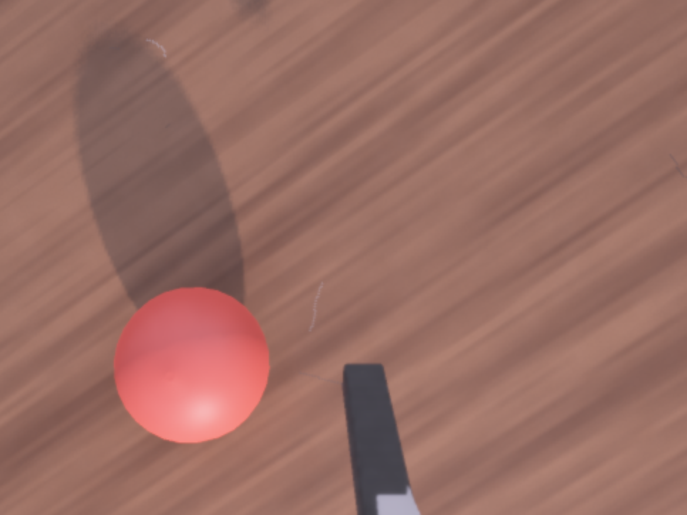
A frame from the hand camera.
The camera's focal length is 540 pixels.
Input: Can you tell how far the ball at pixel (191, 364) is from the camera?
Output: 4.7 inches or so.
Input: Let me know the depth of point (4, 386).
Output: 6.2 inches from the camera.
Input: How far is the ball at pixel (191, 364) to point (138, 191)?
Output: That's roughly 2.6 inches.
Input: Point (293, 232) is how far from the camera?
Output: The depth is 6.3 inches.
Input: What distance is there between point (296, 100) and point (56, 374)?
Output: They're about 4.4 inches apart.
